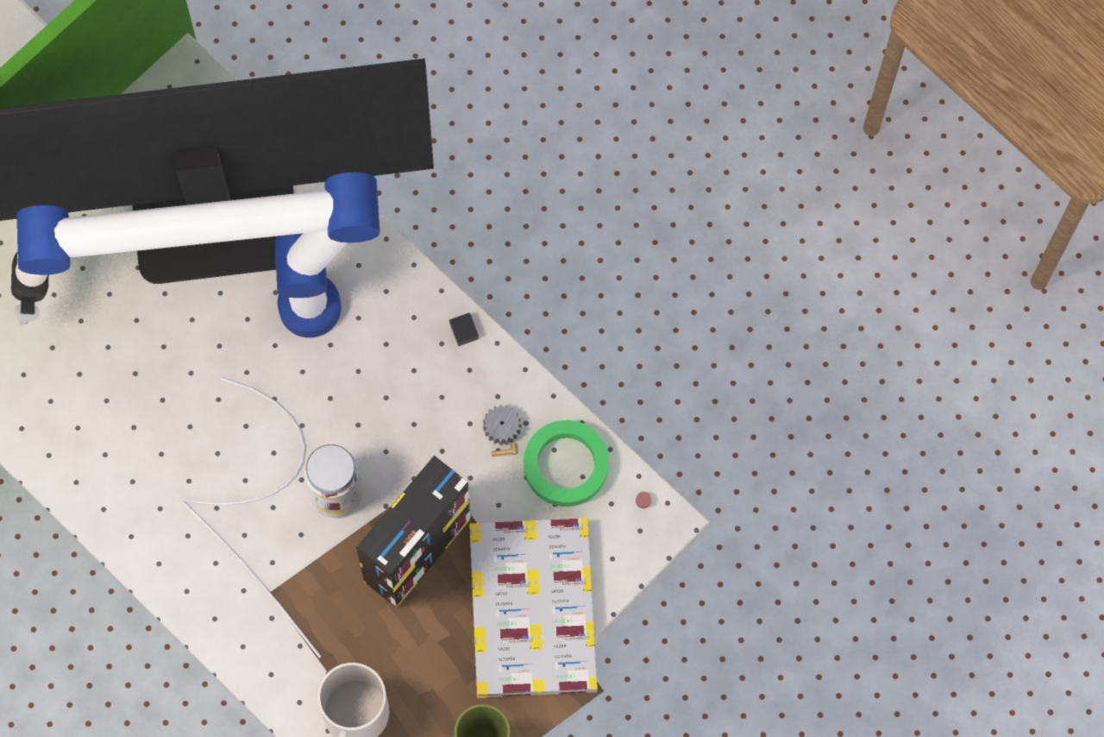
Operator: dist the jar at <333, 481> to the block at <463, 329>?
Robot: 1.0 feet
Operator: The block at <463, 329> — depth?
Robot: 13.9 feet
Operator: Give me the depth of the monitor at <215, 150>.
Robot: 13.2 feet
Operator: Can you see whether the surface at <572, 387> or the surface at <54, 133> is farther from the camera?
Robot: the surface at <572, 387>
